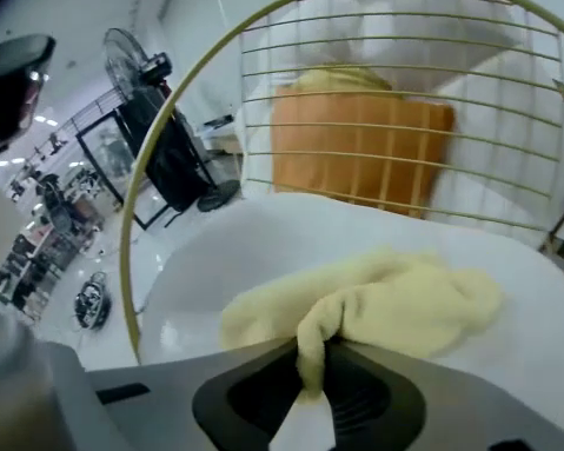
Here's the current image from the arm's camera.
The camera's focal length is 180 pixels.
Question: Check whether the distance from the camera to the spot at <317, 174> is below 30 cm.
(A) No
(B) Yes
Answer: A

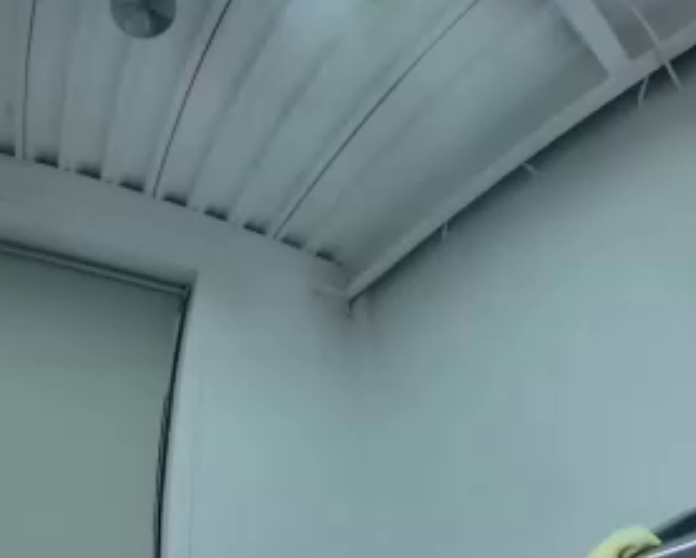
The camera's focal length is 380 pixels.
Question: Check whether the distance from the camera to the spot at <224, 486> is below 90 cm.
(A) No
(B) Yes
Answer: A

